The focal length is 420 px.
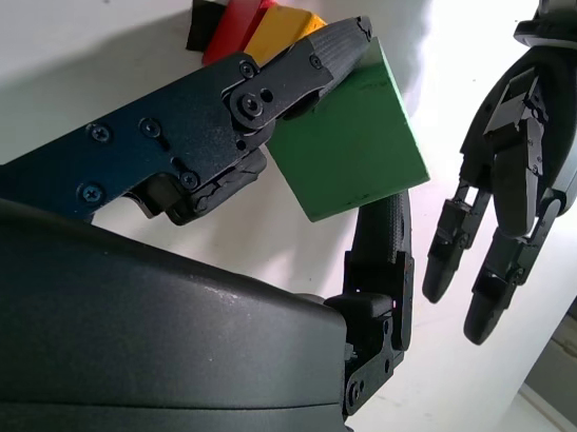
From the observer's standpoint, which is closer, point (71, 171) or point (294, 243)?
point (71, 171)

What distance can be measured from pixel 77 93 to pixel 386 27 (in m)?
0.212

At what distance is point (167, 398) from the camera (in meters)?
0.062

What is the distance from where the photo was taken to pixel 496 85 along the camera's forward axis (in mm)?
278

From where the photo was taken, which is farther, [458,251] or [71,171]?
[458,251]

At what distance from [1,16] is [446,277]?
33.4 cm

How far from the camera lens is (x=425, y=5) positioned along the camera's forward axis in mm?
304

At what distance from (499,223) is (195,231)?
203 millimetres

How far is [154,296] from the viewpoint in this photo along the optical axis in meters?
0.062

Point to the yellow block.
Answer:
(281, 27)

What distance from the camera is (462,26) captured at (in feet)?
1.073

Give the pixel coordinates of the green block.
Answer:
[354,143]

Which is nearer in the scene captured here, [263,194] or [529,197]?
[529,197]

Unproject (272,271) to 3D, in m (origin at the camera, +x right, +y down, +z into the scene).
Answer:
(-0.013, 0.047, 0.358)

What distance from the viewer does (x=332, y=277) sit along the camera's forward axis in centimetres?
39.5

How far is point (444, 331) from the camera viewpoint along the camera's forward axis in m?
0.529

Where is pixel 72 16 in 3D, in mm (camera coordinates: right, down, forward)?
(-113, -104, 220)

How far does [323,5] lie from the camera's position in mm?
271

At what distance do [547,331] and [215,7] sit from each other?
73.8 centimetres
